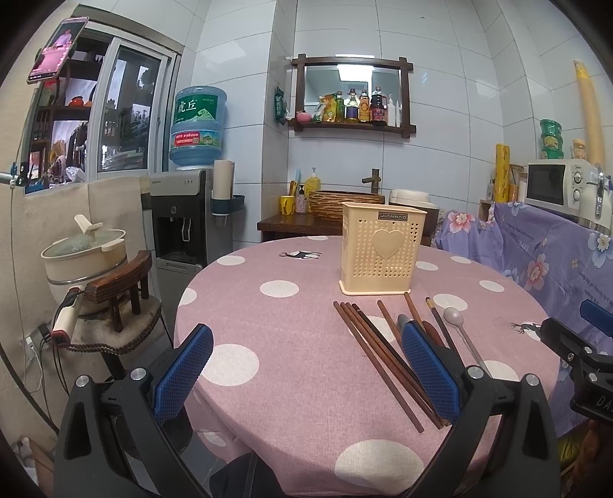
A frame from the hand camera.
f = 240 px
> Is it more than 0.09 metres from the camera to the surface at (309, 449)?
yes
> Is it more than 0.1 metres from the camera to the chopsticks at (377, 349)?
yes
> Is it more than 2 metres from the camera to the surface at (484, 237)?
no
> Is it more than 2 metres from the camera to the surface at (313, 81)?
no
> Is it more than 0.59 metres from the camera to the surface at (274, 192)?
yes
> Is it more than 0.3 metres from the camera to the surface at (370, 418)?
no
